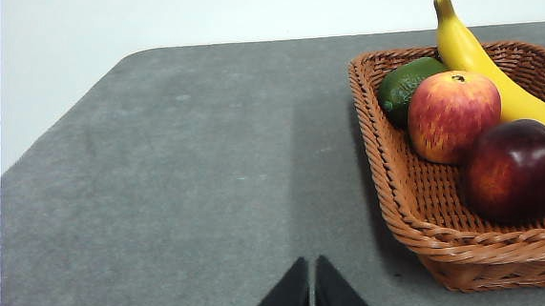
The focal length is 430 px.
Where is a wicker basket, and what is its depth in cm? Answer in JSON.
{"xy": [450, 241], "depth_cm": 21.0}
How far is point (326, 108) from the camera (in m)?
0.480
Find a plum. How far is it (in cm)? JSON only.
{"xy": [516, 172], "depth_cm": 25.7}
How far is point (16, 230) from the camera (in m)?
0.328
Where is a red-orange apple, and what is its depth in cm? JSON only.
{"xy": [453, 114], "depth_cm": 31.7}
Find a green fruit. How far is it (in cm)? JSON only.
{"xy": [407, 84], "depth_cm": 38.3}
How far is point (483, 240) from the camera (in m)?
0.207
